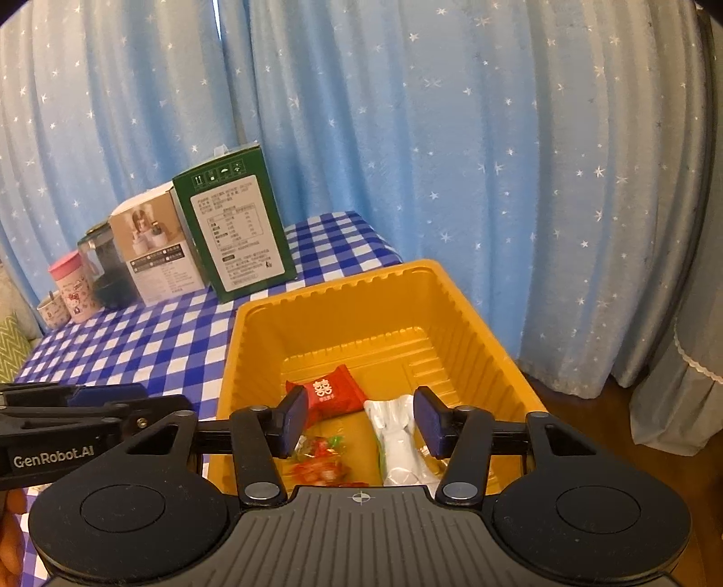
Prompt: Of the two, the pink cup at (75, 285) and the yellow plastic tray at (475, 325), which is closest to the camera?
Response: the yellow plastic tray

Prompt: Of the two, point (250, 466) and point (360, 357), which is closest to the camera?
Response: point (250, 466)

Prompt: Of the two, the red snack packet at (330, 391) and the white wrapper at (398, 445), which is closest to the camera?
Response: the white wrapper

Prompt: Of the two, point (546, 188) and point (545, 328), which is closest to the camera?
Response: point (546, 188)

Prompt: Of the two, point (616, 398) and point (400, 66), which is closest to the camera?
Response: point (400, 66)

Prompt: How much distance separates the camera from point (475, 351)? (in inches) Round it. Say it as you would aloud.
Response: ten inches

